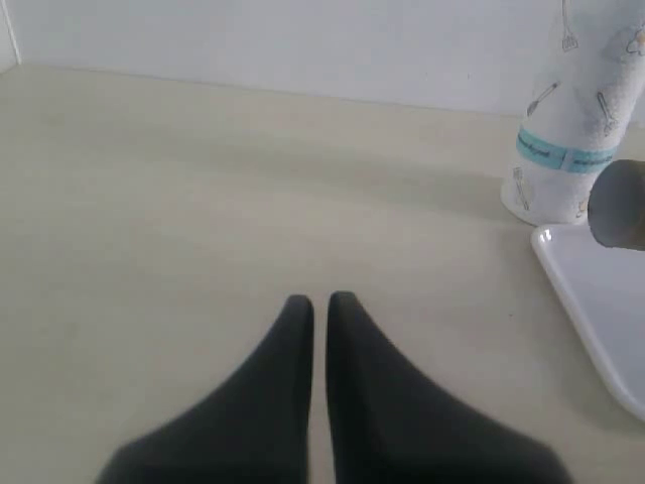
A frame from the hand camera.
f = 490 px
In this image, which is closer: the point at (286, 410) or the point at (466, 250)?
The point at (286, 410)

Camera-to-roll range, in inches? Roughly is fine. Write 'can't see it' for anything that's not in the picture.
15 inches

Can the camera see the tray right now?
Yes

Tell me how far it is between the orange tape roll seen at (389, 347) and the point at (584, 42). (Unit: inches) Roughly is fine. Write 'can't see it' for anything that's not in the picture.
can't see it

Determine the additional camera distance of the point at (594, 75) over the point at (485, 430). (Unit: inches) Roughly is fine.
12 inches

